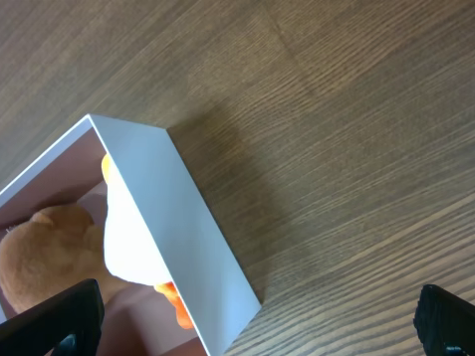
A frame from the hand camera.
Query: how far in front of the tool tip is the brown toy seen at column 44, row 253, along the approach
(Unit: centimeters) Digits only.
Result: 15.3
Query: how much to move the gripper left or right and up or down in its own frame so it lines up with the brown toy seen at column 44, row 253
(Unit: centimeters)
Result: 19.3 to the left; 10.4 down
